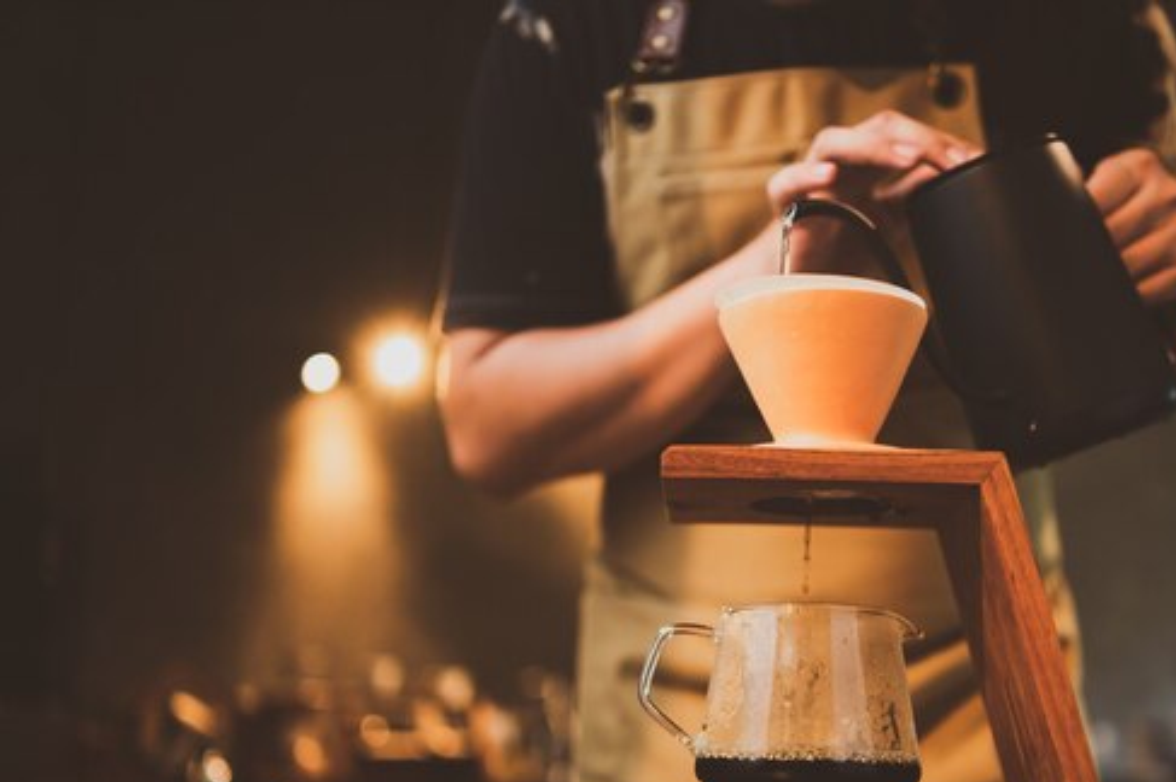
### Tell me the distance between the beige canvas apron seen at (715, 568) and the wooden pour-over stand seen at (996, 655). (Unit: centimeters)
roughly 49 cm

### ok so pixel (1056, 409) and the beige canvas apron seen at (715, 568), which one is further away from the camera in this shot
the beige canvas apron seen at (715, 568)

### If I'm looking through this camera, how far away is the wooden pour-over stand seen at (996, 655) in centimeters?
roughly 126 cm

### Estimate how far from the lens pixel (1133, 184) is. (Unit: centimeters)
roughly 148 cm

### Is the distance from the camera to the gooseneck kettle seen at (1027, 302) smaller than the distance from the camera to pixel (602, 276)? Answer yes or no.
yes

